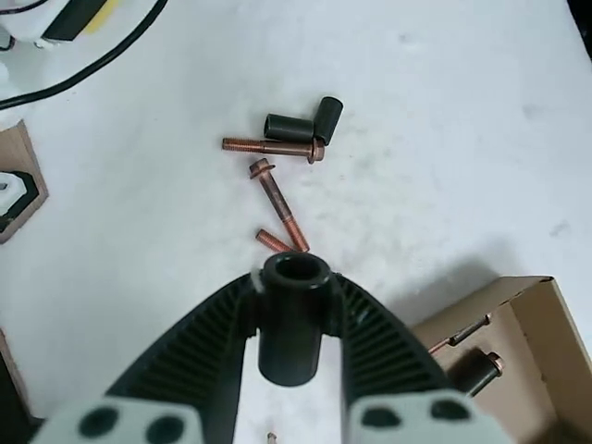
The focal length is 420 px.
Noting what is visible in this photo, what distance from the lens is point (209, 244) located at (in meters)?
0.29

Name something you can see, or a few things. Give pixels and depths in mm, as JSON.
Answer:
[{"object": "long bolt", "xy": [269, 144], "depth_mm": 299}]

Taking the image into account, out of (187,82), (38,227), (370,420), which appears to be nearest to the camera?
(370,420)

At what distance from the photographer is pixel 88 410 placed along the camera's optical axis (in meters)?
0.07

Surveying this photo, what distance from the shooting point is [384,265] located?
32.4 cm

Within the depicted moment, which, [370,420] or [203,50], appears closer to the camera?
[370,420]

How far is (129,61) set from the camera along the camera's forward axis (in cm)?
28.9

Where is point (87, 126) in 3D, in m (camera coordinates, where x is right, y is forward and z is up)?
(-0.142, 0.274, 0.063)

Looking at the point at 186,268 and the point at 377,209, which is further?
the point at 377,209

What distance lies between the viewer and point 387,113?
339mm

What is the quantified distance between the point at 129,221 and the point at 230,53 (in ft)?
0.47

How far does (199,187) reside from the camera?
29.1 cm

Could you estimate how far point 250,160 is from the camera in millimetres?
304

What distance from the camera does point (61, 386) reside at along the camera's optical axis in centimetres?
25.2

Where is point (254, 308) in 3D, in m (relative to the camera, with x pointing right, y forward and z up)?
(-0.014, 0.120, -0.025)

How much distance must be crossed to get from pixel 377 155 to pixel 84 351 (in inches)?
9.70

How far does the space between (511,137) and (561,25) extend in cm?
14.0

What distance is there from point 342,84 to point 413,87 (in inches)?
2.47
